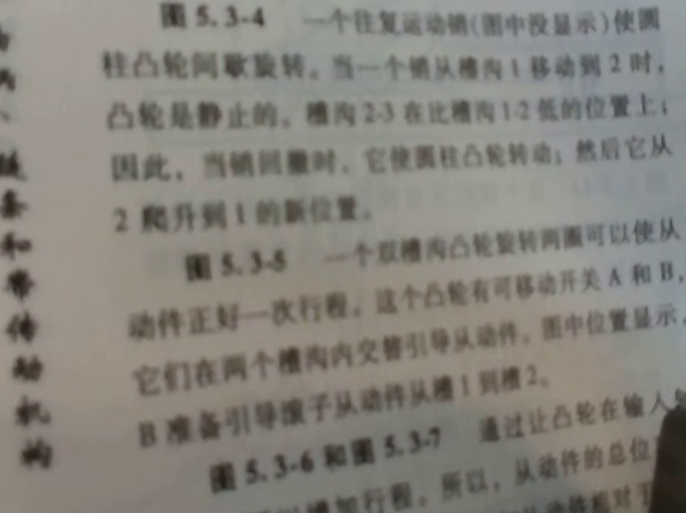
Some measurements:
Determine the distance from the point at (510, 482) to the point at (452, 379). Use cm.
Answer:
1.3 centimetres.
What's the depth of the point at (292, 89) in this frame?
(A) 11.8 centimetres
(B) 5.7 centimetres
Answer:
(A) 11.8 centimetres
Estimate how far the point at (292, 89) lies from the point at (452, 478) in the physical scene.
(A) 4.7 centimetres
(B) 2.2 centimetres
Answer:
(A) 4.7 centimetres
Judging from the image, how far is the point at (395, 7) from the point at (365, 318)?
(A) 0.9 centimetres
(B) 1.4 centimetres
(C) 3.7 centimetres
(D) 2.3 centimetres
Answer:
(C) 3.7 centimetres
